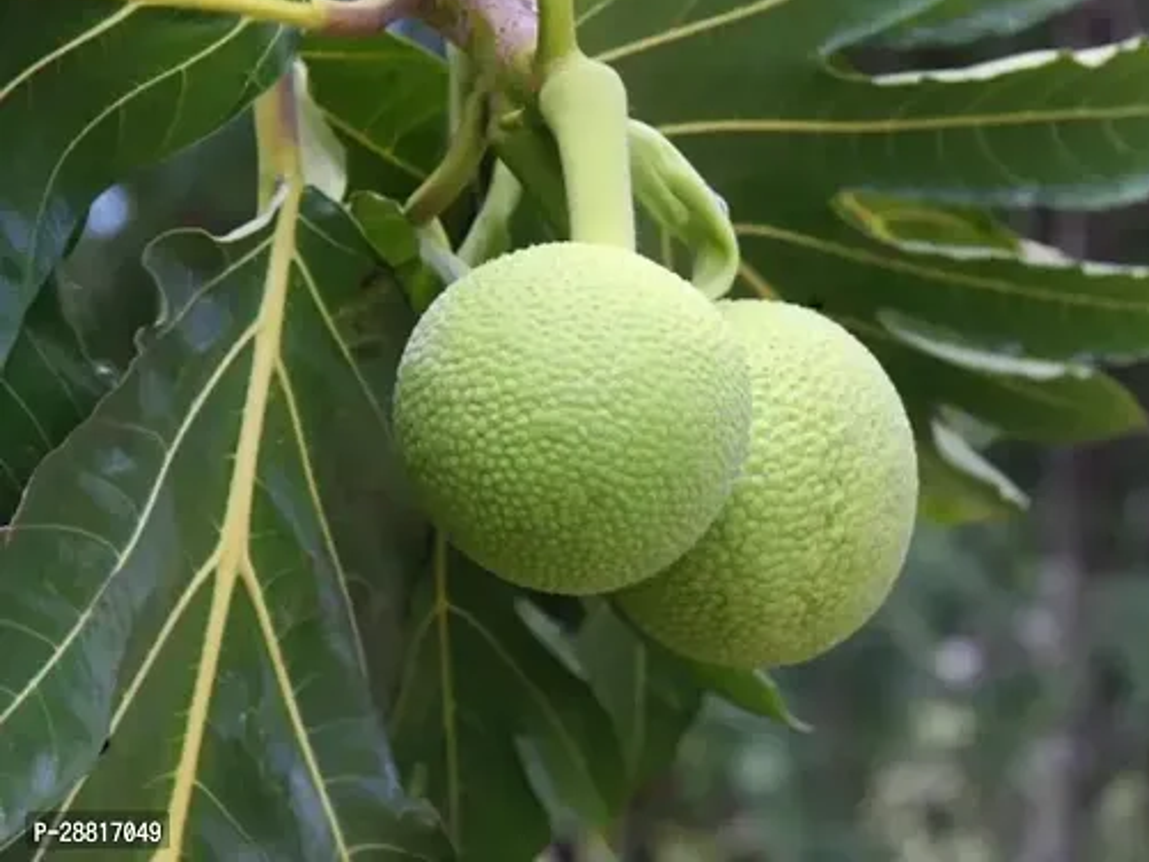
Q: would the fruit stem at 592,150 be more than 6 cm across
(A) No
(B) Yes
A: A
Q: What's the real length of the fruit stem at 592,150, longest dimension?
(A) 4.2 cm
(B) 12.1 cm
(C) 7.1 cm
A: C
